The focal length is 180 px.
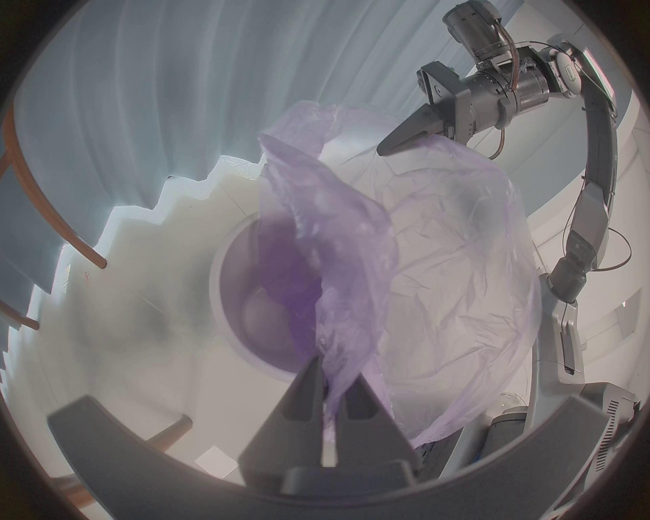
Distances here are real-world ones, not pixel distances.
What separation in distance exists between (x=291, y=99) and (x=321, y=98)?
152mm

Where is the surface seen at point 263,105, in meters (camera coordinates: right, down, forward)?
(-0.175, -0.447, 0.386)

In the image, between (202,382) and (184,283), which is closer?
(202,382)

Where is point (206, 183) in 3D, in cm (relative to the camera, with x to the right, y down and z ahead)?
(-39.1, -25.5, 48.4)

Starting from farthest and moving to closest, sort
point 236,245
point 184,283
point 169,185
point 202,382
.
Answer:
point 169,185, point 184,283, point 202,382, point 236,245

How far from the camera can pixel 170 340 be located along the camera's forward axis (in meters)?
0.275

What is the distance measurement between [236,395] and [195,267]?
0.302m

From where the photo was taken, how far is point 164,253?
34.5 cm

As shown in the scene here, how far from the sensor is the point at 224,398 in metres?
0.267

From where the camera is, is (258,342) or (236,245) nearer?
(236,245)

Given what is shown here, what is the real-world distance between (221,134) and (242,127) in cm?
7.1

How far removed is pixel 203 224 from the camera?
0.423 meters

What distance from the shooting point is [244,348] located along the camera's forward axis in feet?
0.463

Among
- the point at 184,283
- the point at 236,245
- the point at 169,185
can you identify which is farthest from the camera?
the point at 169,185

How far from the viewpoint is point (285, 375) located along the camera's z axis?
14.6 centimetres

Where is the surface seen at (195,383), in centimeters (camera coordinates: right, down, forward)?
(-26.0, 24.9, 25.8)

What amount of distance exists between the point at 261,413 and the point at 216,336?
7.48 inches

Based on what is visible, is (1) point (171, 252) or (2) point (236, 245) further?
(1) point (171, 252)

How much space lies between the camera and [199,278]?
35.9 cm

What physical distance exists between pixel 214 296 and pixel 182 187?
0.525 meters

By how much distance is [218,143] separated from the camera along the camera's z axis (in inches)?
17.21

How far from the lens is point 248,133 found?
45.9 cm

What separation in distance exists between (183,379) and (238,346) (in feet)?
0.941
